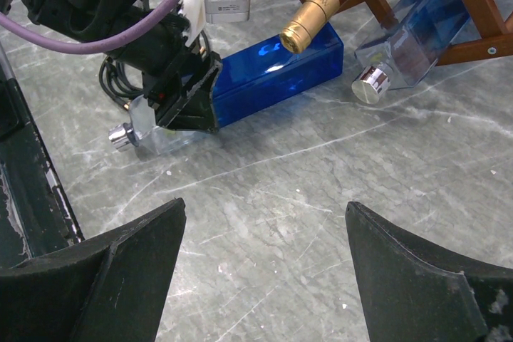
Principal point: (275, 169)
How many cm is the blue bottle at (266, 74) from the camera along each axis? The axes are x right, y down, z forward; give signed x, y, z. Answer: [-1.1, -11.5, 37.5]
